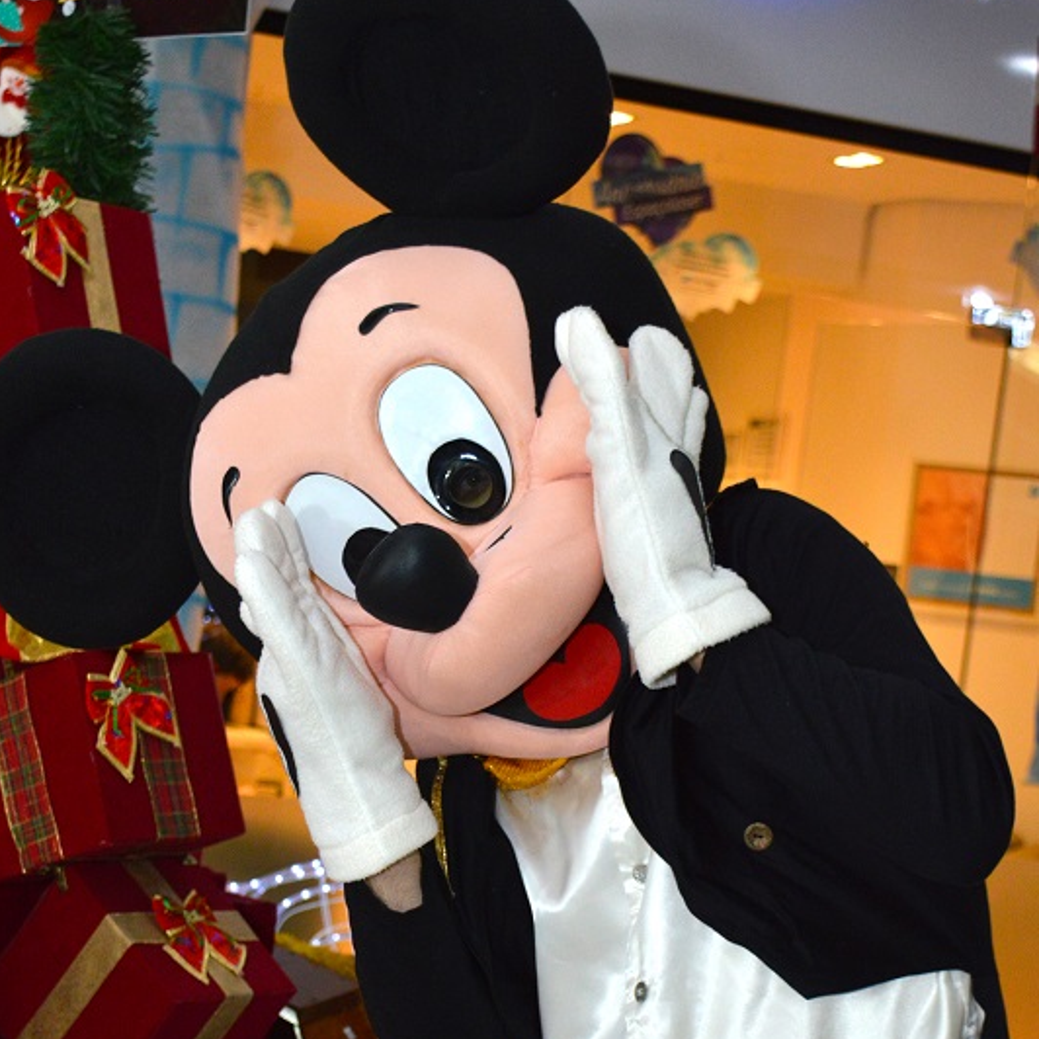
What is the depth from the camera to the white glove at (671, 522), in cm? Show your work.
Edges: (587, 307), (690, 664)
True size across the view ≈ 27.6 cm
Size in pixels = √((690 - 587)² + (664 - 307)²) = 372 px
Focal length ≈ 2780 px
Depth = focal length × true size / size in pixels = 2780 × 27.6 / 372 = 206.3 cm
